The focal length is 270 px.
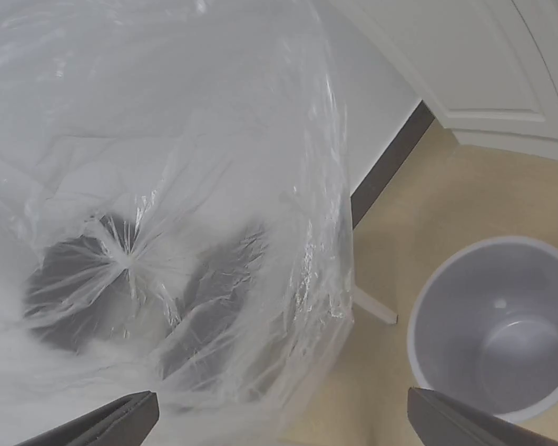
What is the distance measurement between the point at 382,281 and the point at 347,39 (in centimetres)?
77.5

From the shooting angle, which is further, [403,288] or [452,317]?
[403,288]

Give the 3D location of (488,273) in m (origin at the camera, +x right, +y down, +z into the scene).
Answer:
(0.305, 0.064, 0.331)

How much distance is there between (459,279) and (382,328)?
352 mm

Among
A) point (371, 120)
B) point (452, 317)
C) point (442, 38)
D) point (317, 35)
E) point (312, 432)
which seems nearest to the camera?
point (452, 317)

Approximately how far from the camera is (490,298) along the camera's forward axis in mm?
362

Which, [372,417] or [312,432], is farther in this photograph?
[312,432]

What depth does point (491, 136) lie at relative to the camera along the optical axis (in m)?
0.603

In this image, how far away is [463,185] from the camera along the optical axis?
0.677 m

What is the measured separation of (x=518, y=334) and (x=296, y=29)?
3.204 ft

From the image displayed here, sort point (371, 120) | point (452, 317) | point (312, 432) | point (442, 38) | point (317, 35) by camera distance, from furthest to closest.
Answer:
point (371, 120) → point (317, 35) → point (312, 432) → point (442, 38) → point (452, 317)

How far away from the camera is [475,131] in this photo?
649 millimetres

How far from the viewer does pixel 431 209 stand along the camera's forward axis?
0.734 m

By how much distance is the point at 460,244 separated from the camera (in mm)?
587

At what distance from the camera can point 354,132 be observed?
89.7cm

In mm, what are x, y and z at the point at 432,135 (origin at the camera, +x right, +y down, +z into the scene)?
(560, -335, 909)

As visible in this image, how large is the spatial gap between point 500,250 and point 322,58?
2.521 feet

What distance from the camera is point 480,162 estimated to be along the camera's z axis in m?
0.660

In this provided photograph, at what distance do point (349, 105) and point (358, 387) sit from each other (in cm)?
84.7

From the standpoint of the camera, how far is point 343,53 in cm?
81.2

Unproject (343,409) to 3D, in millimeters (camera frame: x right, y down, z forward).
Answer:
(166, 468, 580)

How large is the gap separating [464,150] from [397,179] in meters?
0.264

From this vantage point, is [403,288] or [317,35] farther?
[317,35]
